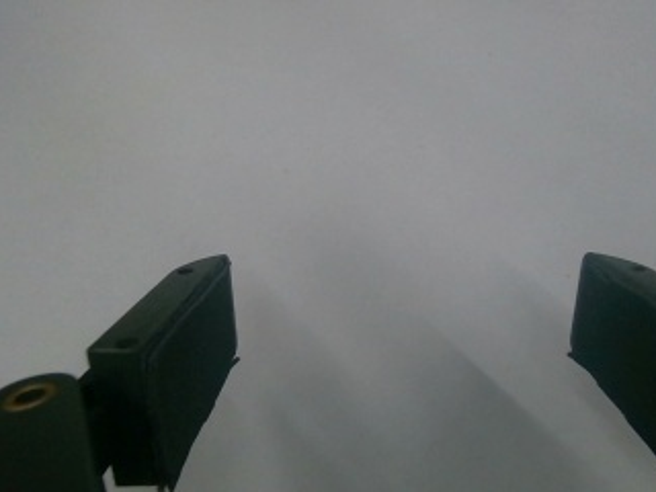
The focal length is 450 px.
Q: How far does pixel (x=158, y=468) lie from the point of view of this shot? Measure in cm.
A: 6.5 cm
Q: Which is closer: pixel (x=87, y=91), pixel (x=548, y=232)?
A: pixel (x=548, y=232)
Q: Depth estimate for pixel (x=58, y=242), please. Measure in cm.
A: 14.0 cm
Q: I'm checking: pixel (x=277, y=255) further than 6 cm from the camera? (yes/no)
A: yes
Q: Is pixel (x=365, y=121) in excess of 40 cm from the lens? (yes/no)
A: no
